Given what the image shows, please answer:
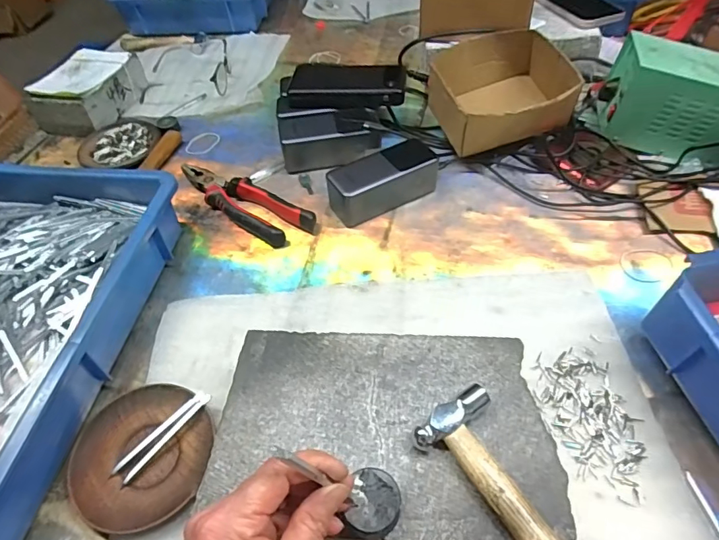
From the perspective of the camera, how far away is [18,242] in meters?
0.512

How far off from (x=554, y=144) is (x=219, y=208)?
0.436 metres

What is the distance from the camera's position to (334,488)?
0.879 ft

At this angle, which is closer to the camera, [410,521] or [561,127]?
[410,521]

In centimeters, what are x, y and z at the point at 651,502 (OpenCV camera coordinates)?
(21.9, 17.4, 35.7)

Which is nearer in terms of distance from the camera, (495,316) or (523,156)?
(495,316)

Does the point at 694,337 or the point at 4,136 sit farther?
the point at 4,136

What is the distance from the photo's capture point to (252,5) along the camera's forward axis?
2.916ft

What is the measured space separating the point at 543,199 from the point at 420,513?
40.1 centimetres

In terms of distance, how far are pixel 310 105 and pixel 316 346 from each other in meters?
0.376

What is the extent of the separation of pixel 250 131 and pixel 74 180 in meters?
0.253

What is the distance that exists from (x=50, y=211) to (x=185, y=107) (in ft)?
0.922

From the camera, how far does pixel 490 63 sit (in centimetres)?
63.5

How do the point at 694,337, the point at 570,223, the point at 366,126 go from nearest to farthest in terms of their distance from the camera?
the point at 694,337, the point at 570,223, the point at 366,126

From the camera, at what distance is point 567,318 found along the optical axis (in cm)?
46.2

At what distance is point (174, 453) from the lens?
0.397 m

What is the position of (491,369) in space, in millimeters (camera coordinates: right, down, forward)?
(103, 77, 370)

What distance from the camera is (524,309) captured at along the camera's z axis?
469mm

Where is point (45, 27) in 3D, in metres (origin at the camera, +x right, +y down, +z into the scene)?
(-1.429, -1.102, 2.161)

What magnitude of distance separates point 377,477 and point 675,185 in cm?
48.4

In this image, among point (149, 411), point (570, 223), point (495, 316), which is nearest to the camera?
point (149, 411)

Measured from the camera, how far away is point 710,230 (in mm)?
511

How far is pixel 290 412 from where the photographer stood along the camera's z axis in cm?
35.7
